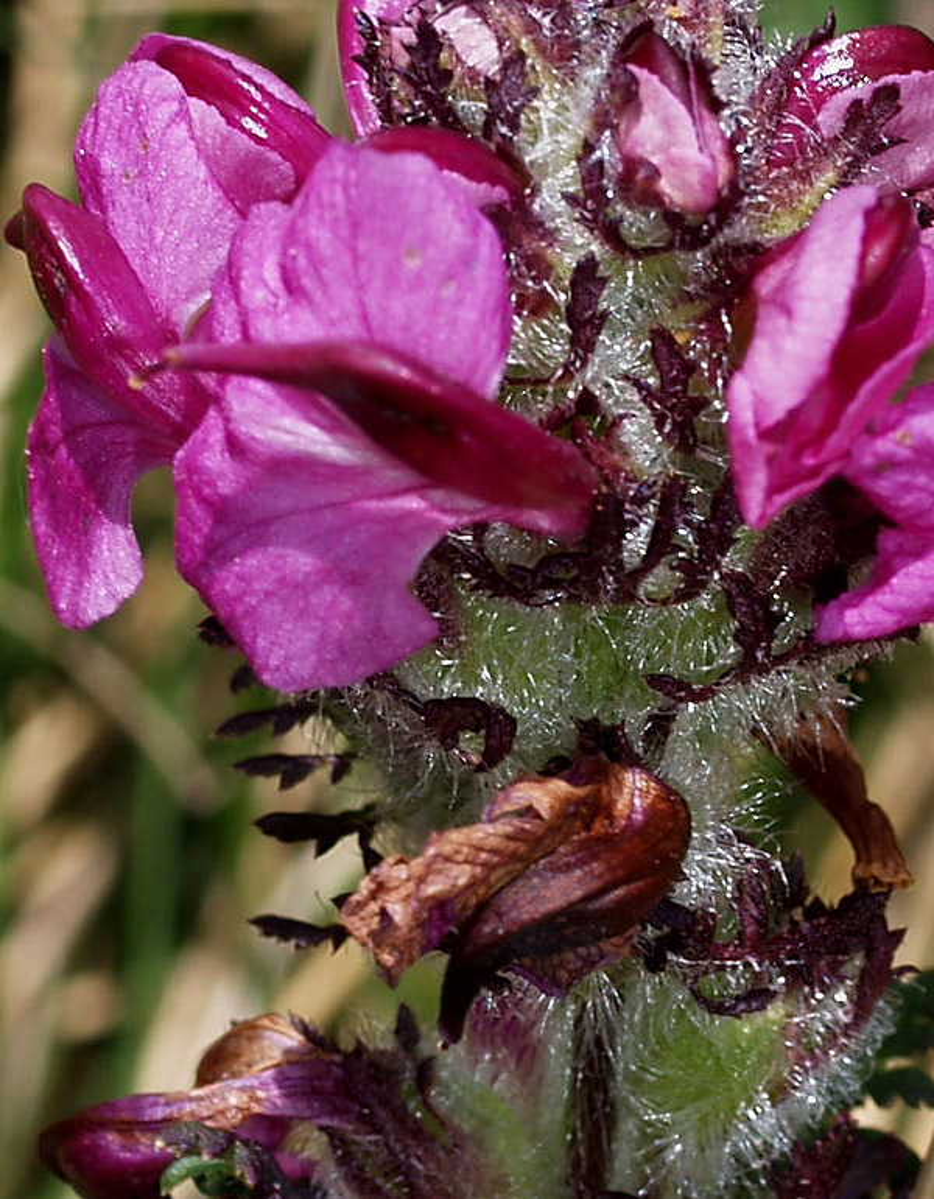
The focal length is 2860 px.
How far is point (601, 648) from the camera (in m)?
0.07
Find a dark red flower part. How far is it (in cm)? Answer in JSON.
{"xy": [421, 419], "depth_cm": 6.4}
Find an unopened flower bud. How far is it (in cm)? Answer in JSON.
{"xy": [671, 133], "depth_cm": 7.0}
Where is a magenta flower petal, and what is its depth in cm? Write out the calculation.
Position in the image: (358, 419)
Opposite edges: (307, 685), (400, 153)
Apparent size = √((400 − 307)² + (685 − 153)²) = 540 px
Actual size ≈ 1.2 cm
Distance = focal length × actual size ÷ apparent size = 2860 × 1.2 ÷ 540 = 6.4 cm
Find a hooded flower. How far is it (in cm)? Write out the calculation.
Position in the image: (139, 288)
Opposite edges: (55, 611), (209, 50)
Apparent size = √((209 − 55)² + (611 − 50)²) = 582 px
Actual size ≈ 1.5 cm
Distance = focal length × actual size ÷ apparent size = 2860 × 1.5 ÷ 582 = 7.4 cm
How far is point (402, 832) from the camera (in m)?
0.08
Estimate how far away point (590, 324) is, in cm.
7.0
